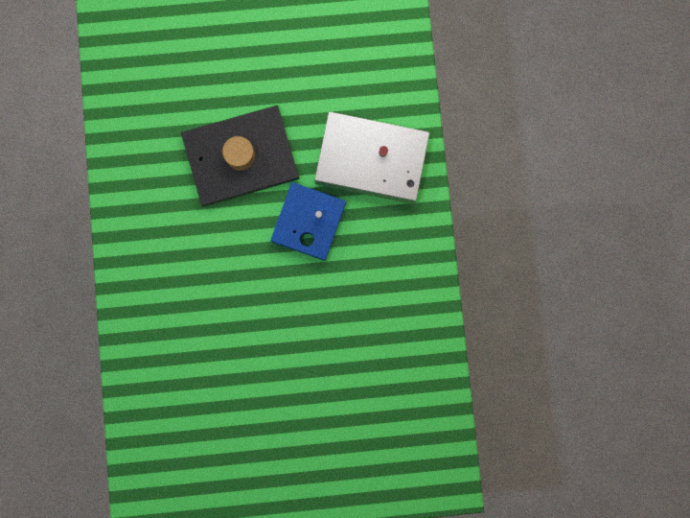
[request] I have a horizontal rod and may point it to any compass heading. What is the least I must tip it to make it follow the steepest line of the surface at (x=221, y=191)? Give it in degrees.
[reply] 0
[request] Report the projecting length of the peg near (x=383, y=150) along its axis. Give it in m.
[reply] 0.013
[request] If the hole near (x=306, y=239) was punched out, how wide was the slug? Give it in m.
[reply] 0.022
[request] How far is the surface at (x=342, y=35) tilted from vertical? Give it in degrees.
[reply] 90
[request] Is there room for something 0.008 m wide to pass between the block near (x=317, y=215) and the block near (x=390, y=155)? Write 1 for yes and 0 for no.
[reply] 1
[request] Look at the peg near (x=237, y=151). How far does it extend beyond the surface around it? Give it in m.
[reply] 0.031
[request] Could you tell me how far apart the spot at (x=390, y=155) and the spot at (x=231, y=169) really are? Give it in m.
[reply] 0.244
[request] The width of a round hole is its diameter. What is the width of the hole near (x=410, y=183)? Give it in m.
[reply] 0.012
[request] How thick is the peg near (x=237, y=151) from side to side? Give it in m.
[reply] 0.045
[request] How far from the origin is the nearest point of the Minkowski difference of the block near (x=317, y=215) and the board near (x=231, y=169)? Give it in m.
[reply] 0.005
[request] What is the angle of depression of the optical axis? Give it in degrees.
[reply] 85
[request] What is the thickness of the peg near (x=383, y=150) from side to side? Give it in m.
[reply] 0.014
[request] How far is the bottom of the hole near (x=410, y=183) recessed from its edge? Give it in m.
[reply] 0.018
